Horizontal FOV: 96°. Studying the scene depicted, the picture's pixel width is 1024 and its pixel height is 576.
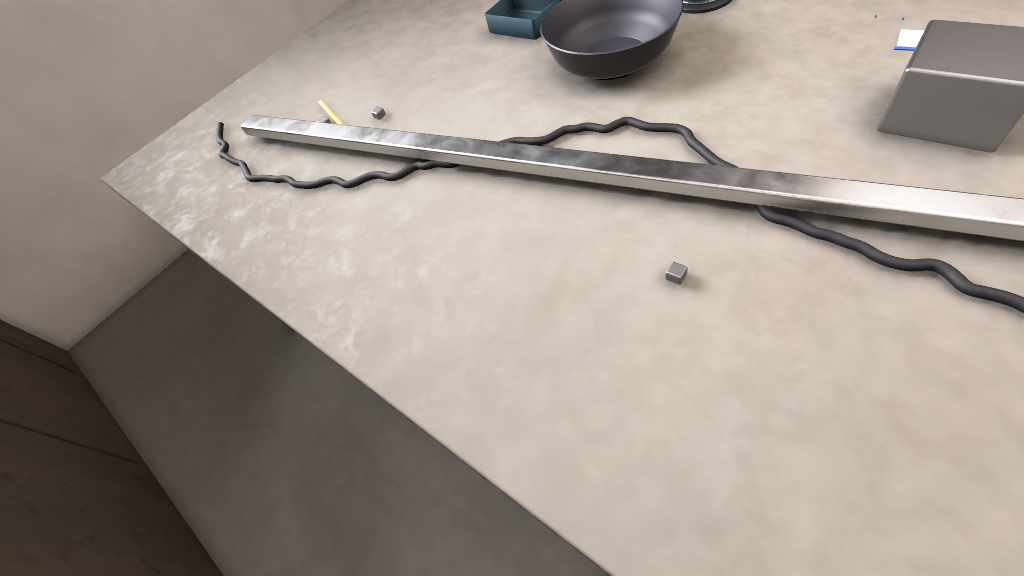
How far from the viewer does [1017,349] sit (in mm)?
528

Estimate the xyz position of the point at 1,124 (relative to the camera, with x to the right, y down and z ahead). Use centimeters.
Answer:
(-181.3, -58.1, 165.3)

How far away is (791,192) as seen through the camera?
666mm

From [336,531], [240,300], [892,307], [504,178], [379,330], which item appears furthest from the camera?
[240,300]

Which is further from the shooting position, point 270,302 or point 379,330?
point 270,302

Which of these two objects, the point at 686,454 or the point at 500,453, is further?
the point at 500,453

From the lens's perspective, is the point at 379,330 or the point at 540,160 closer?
the point at 379,330

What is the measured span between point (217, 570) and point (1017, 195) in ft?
6.41

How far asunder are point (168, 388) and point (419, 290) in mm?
1617

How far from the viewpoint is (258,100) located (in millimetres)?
1310

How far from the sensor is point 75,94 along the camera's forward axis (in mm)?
1772

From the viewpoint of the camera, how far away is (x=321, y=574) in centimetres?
129.7

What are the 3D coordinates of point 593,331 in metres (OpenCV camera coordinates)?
(0.116, 0.062, 0.661)

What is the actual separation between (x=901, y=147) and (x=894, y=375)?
1.322 feet

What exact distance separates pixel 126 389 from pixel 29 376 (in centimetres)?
30.2

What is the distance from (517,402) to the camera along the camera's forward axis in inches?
24.63

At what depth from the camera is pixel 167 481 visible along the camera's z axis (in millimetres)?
1576

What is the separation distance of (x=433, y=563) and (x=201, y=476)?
890 mm

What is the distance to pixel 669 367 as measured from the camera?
0.61m

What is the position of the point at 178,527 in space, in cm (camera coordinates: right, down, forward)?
(-101.2, 72.7, 141.3)

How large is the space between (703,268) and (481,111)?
616 millimetres

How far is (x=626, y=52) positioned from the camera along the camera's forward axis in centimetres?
88.5

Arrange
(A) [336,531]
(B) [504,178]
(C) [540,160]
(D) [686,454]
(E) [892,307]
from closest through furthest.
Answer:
(D) [686,454], (E) [892,307], (C) [540,160], (B) [504,178], (A) [336,531]
